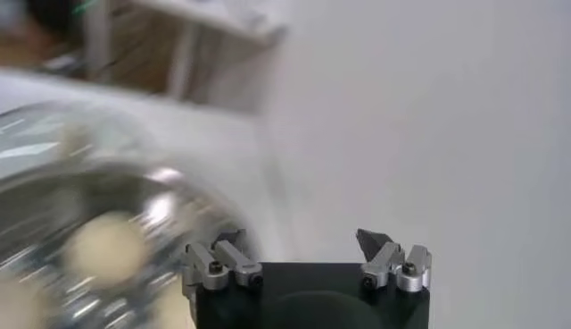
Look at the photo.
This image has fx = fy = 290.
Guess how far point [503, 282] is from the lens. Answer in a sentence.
Relative to the camera, point [503, 282] sits at a depth of 25.9 centimetres.
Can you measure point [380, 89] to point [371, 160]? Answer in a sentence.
Between point [380, 89] and point [371, 160], the distance is 10.6 centimetres.
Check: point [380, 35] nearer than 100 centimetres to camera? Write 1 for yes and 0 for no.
1
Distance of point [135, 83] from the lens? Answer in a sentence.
In camera coordinates, point [135, 83] has a depth of 134.6 centimetres.
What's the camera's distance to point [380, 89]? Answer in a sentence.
Relative to the camera, point [380, 89] sits at a depth of 43.3 centimetres.
